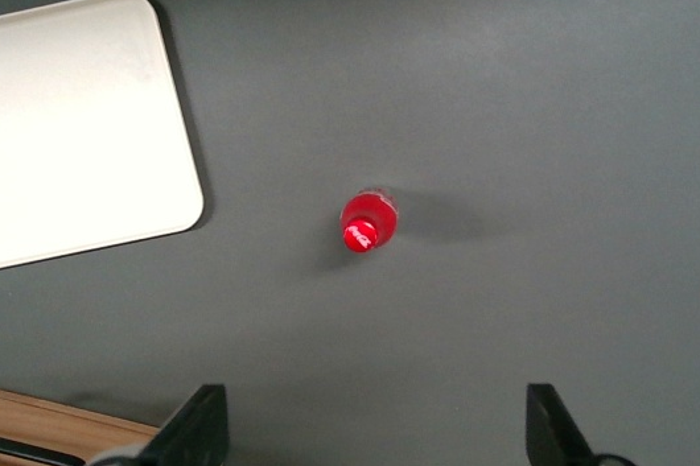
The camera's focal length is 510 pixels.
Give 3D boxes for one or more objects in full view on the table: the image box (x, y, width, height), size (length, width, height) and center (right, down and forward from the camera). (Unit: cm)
red bottle: [339, 187, 60, 66], [4.9, 4.7, 14.7], [2.2, -1.8, 51.9] cm

